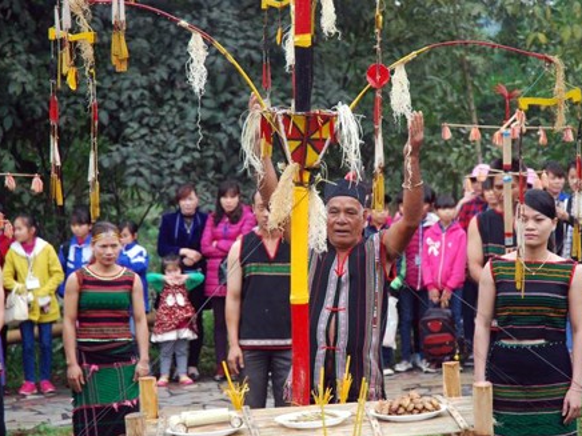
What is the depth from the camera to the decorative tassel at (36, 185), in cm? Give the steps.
Edge pixels: (38, 174), (36, 194)
Actual span across the line of sight ~ 12.7 cm
Apparent span = sqrt((38 - 36)**2 + (194 - 174)**2) = 20 px
Focal length ~ 1100 px
Depth = focal length * actual span / apparent span = 1100 * 12.7 / 20 = 698.5 cm
